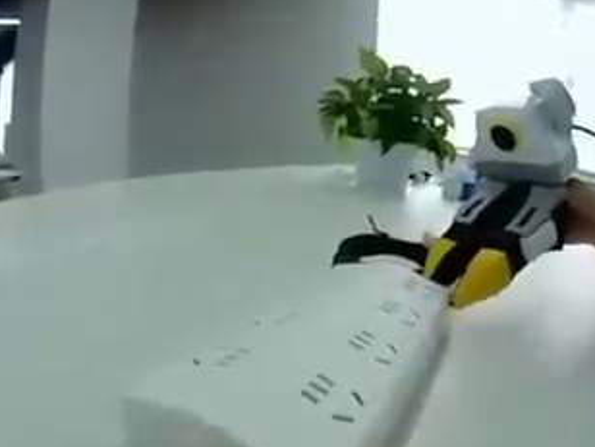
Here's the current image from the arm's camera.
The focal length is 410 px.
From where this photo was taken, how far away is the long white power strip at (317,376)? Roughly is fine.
~0.14 m

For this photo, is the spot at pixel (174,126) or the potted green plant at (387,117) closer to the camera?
The potted green plant at (387,117)

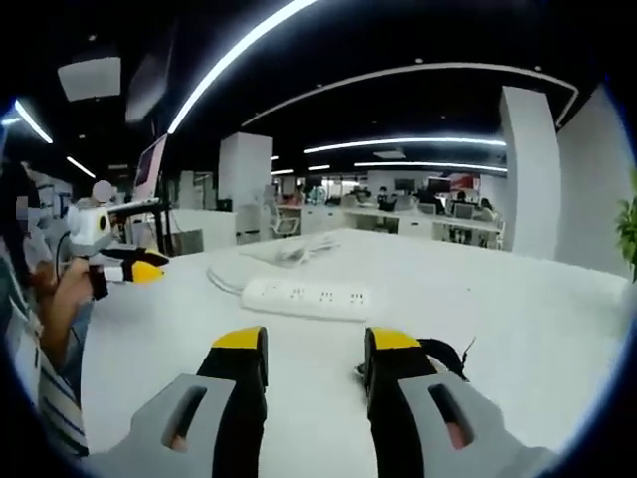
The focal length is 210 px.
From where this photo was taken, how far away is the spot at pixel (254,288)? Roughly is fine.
~0.33 m

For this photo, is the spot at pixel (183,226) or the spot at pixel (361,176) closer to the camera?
The spot at pixel (183,226)

